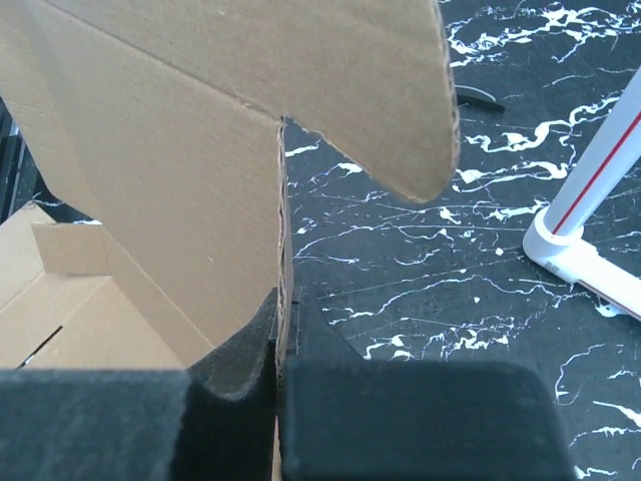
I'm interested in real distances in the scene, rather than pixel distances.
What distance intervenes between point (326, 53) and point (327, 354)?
0.194 ft

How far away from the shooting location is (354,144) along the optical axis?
0.092 m

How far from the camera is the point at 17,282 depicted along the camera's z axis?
411 millimetres

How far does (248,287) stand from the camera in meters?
0.177

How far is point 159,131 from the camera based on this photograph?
6.68 inches

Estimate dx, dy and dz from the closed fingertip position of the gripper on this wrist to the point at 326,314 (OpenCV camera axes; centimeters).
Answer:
(1.5, 4.3, 21.6)

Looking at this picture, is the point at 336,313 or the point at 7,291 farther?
the point at 7,291

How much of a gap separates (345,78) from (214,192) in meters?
0.086

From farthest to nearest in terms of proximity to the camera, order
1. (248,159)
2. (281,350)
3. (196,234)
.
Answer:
(196,234), (248,159), (281,350)

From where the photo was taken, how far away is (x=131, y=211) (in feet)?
0.858

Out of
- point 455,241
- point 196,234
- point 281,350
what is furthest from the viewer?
point 455,241

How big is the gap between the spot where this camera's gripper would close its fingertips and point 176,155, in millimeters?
72

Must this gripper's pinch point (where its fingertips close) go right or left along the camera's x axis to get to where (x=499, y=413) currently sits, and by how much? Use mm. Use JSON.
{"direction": "right", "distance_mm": 23}

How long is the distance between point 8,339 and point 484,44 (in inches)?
22.33

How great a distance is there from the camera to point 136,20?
0.143 metres

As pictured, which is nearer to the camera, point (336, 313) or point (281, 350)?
point (281, 350)

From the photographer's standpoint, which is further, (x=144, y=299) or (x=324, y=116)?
(x=144, y=299)

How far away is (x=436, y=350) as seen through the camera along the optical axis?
0.341 meters

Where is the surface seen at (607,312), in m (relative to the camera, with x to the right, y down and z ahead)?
(0.224, 0.056, 0.339)

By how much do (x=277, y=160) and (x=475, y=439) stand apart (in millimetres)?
97

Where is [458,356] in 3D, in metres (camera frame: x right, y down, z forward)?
(0.107, 0.090, 0.337)

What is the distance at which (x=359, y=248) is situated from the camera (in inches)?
15.33

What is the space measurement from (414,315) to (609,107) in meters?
0.289

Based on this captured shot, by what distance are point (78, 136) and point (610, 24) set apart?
0.539 meters

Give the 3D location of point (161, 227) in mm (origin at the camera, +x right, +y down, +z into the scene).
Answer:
(-85, -7, 230)

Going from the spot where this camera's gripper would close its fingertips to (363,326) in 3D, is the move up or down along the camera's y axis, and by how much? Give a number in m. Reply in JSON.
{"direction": "down", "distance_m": 0.051}

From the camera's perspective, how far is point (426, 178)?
82 millimetres
